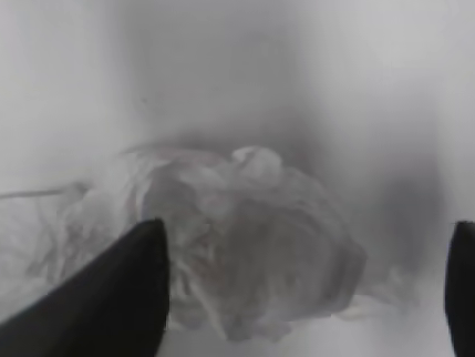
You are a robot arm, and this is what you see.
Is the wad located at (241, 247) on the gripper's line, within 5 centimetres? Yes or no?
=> Yes.
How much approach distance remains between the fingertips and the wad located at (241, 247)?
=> 2.6 centimetres.
